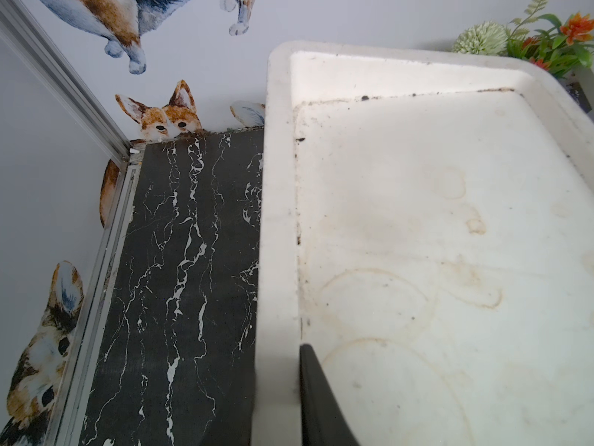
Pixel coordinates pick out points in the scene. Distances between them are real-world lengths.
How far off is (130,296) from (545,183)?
46.7 centimetres

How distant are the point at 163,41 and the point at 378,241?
452 millimetres

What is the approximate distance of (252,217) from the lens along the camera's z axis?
1.390ft

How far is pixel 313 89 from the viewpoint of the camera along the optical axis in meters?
0.163

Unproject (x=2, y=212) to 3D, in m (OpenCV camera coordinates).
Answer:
(-0.384, -0.012, 0.297)

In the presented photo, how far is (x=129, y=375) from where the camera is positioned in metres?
0.323

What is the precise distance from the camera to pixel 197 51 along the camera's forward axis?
39.7cm

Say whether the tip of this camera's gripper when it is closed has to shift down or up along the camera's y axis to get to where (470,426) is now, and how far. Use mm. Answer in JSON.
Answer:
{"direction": "down", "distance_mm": 21}

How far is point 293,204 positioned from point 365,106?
3.98 inches

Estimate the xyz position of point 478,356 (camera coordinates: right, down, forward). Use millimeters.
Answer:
(73, 50, 107)

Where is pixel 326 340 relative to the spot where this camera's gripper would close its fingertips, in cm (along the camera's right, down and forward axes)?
(1.9, -0.3, 1.0)

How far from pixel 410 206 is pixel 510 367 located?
2.85 inches

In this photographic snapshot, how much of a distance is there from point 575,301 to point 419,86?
133mm

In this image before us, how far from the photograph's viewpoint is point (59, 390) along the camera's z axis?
0.348 m

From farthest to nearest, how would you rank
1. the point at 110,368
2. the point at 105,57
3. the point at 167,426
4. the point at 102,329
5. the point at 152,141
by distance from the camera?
the point at 152,141 > the point at 105,57 > the point at 102,329 > the point at 110,368 > the point at 167,426

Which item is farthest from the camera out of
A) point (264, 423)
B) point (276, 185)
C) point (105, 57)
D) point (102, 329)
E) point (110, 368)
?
point (105, 57)

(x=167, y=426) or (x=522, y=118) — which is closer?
(x=522, y=118)

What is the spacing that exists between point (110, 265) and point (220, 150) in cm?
27.6

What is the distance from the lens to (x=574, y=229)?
131mm

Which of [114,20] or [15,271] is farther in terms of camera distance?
[114,20]

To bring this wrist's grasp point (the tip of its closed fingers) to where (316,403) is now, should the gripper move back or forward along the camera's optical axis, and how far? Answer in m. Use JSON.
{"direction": "back", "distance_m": 0.037}

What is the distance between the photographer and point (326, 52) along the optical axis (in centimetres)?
15.1

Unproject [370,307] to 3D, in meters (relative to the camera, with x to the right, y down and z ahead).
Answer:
(0.032, 0.035, 0.113)

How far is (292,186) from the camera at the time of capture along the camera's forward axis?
0.349ft

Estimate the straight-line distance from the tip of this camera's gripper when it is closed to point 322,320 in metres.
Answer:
0.024

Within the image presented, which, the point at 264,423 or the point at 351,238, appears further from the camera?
the point at 351,238

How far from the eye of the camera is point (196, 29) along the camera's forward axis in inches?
14.62
